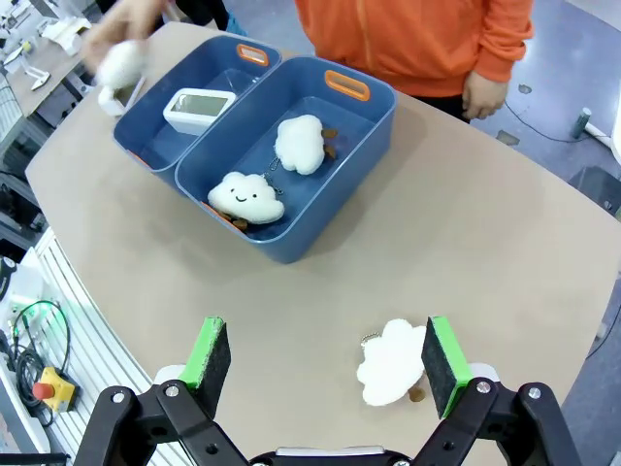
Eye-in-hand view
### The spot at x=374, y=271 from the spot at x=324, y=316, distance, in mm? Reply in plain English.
From the spot at x=374, y=271 to the spot at x=324, y=316 it is 85 millimeters.

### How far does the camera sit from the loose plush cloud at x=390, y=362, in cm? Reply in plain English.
Relative to the camera, the loose plush cloud at x=390, y=362 sits at a depth of 36.2 centimeters.

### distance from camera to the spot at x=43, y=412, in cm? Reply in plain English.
From the lens, the spot at x=43, y=412 is about 59.1 centimeters away.

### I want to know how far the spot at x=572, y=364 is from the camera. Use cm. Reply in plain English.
Seen from the camera, the spot at x=572, y=364 lies at a depth of 33.9 centimeters.

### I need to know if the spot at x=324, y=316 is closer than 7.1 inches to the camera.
No.

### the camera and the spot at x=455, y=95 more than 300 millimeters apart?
Yes.

